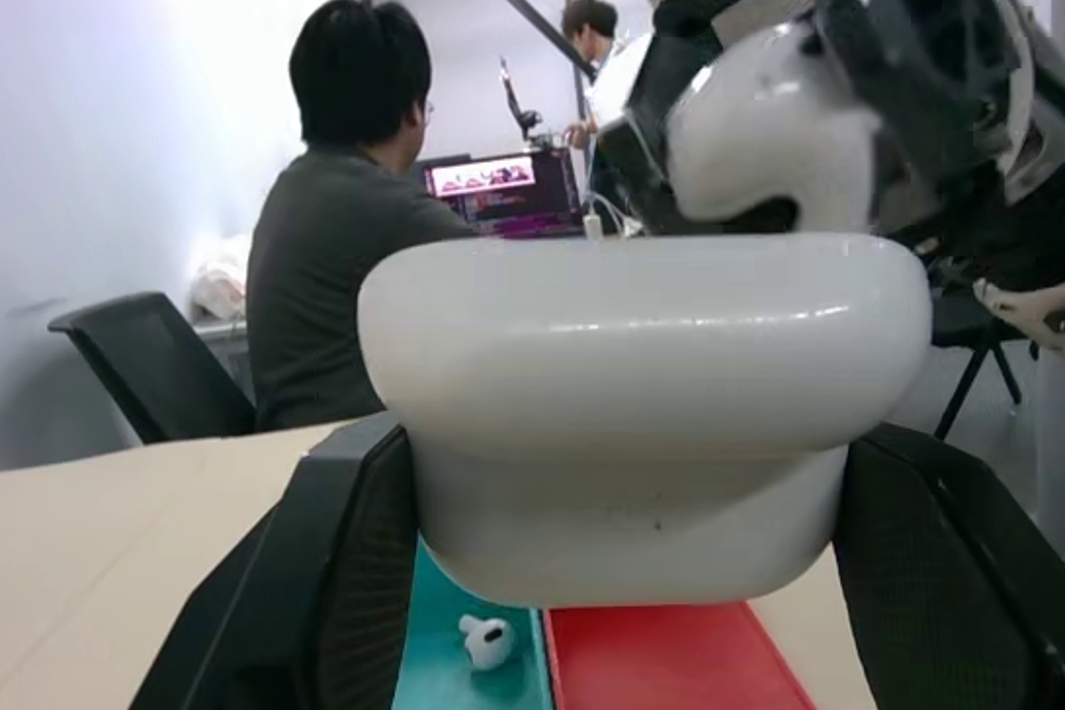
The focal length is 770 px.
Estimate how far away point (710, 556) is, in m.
0.089
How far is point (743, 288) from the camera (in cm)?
7.4
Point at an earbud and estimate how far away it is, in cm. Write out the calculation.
Pixel: (491, 636)
Opposite edges: (465, 647), (512, 632)
Size in pixels = sqrt((512 - 465)^2 + (647 - 632)^2) = 49 px
Real size: about 2.0 cm
Distance = focal length * real size / size in pixels = 770 * 2.0 / 49 = 31.4 cm
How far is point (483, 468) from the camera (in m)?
0.086
